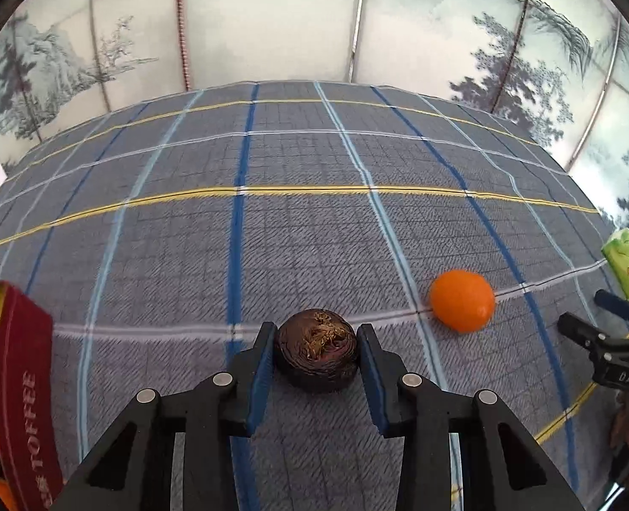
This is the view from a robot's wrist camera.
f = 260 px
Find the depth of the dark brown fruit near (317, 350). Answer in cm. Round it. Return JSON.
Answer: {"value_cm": 10}
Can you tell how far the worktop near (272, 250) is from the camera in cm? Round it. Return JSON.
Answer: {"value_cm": 16}
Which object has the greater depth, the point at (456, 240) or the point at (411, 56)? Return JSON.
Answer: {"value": "point at (411, 56)"}
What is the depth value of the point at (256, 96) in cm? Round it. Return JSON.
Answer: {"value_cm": 33}
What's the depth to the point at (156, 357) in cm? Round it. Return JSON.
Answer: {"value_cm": 11}
